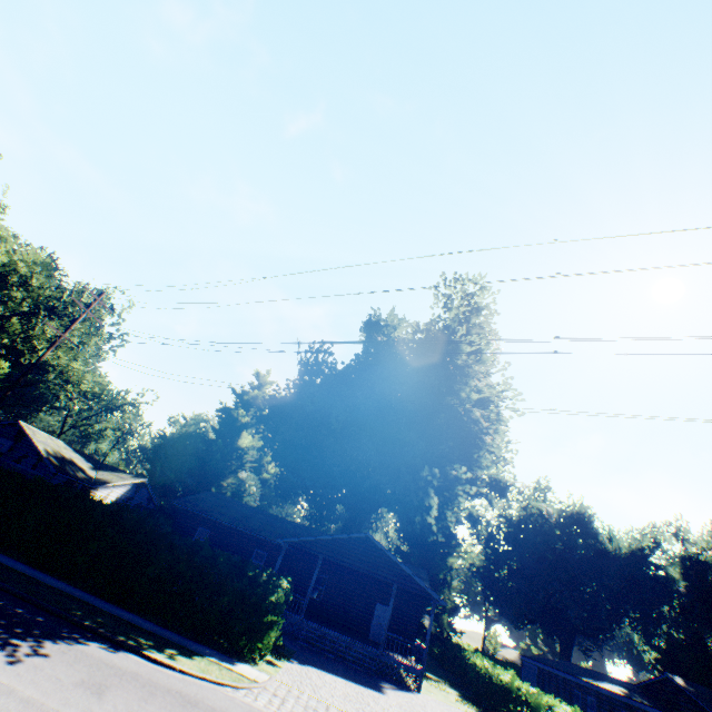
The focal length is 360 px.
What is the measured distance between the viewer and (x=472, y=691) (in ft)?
84.8

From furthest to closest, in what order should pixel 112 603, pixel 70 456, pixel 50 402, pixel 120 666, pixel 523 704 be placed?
pixel 50 402
pixel 70 456
pixel 523 704
pixel 112 603
pixel 120 666

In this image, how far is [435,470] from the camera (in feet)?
80.4

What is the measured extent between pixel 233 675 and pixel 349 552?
12951mm

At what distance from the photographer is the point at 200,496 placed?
3195cm

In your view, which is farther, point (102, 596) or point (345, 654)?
point (345, 654)

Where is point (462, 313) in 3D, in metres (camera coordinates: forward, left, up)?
(32.50, -9.70, 3.91)

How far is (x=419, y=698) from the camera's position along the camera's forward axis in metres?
18.6

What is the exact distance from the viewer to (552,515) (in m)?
48.3

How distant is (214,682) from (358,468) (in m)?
20.9

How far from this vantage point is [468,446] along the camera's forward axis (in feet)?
130

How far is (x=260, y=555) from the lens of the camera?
3628cm

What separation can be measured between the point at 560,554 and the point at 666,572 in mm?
11152

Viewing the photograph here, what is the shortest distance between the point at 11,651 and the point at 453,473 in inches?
1101

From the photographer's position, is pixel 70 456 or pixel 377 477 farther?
pixel 70 456

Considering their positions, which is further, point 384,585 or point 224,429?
point 224,429

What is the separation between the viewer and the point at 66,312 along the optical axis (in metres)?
44.4

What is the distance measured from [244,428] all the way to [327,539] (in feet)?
84.3

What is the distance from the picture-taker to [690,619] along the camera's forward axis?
111 feet

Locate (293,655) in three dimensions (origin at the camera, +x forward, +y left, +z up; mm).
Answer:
(17031, 3007, -14344)

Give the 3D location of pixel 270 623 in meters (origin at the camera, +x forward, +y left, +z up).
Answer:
(13.69, 3.27, -10.29)

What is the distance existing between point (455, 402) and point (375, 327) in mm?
13360

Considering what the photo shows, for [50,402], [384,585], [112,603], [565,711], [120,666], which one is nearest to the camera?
[120,666]
